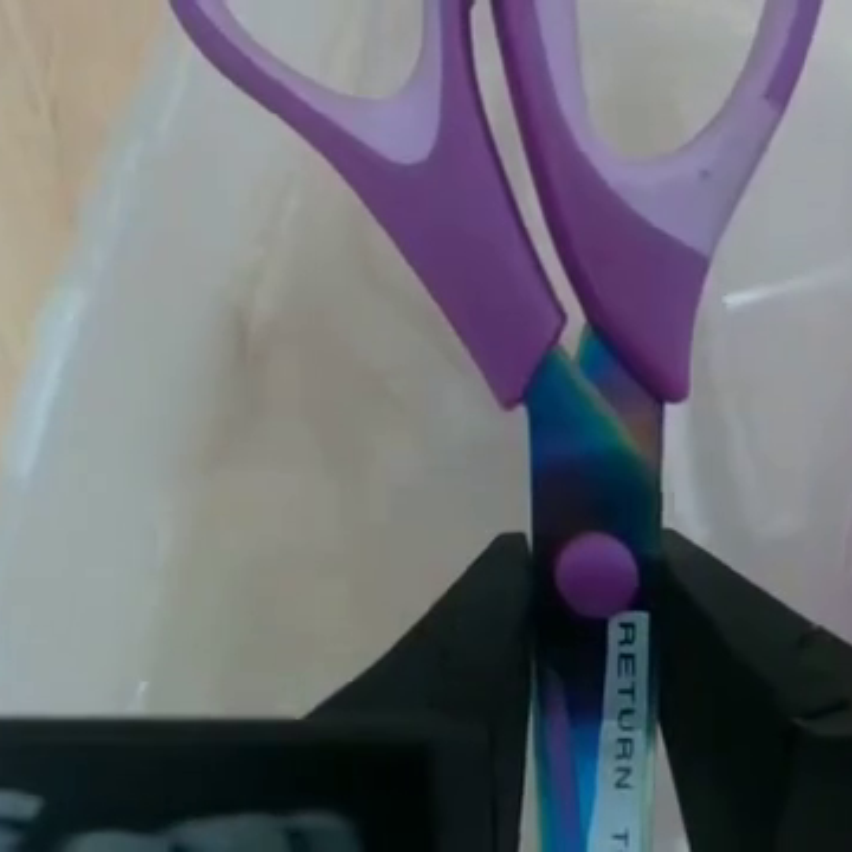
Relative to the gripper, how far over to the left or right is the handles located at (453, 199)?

About 1.7 centimeters to the left, I think.

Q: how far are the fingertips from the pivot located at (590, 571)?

About 2.5 centimeters from the pivot located at (590, 571).

